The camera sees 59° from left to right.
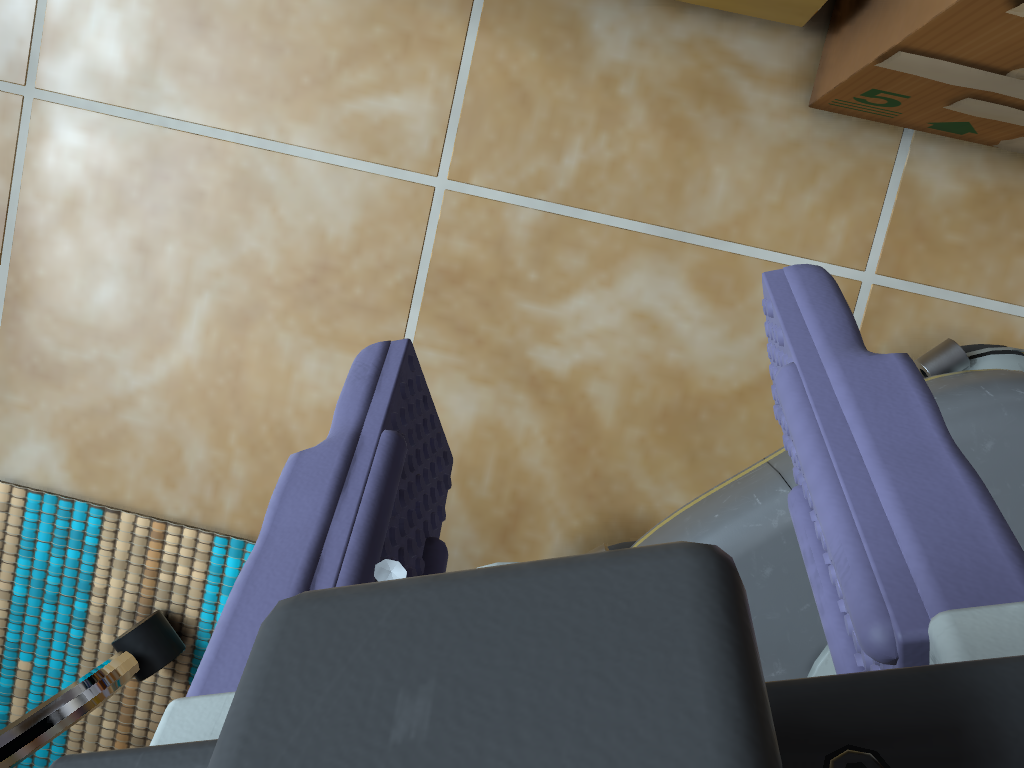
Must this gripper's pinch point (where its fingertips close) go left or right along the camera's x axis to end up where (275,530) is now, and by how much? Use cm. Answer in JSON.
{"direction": "left", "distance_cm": 4.6}

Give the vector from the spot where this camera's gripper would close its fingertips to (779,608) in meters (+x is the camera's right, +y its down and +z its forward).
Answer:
(0.173, 0.159, 0.472)

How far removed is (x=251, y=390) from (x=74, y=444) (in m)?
0.196

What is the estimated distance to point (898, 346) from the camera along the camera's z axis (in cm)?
85.5

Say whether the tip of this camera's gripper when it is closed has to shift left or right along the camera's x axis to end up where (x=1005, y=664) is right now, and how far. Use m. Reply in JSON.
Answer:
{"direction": "right", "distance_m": 0.022}

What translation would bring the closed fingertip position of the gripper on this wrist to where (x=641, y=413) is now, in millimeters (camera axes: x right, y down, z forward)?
(112, 31, 722)

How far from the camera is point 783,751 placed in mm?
65

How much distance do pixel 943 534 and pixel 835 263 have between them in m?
0.814

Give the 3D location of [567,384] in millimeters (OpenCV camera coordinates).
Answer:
(54, 0, 881)

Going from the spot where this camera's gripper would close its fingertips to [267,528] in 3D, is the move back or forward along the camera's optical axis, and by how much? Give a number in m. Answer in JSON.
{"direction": "back", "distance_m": 0.038}

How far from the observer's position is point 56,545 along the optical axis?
0.930 metres

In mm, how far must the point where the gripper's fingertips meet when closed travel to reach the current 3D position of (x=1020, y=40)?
530

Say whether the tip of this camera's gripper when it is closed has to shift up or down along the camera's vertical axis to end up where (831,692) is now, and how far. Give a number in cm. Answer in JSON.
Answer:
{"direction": "down", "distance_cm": 2.5}

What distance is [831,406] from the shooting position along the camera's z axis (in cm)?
11.2

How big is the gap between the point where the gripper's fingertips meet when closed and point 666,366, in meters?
0.727

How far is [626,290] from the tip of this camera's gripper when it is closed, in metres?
0.720

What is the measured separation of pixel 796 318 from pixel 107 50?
91.3 centimetres

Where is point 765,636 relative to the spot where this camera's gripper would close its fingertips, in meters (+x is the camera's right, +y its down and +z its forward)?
(0.164, 0.180, 0.475)

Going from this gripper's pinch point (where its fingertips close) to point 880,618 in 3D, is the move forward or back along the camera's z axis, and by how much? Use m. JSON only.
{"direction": "back", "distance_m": 0.072}

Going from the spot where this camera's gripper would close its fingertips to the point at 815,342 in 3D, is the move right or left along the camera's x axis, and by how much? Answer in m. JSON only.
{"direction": "right", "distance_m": 0.027}
